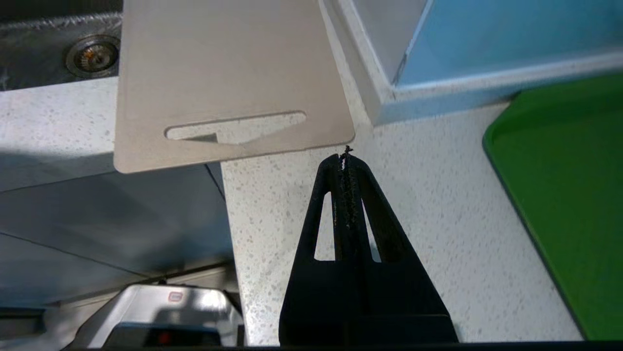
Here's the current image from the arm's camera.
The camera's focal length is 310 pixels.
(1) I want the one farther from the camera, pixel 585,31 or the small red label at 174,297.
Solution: the small red label at 174,297
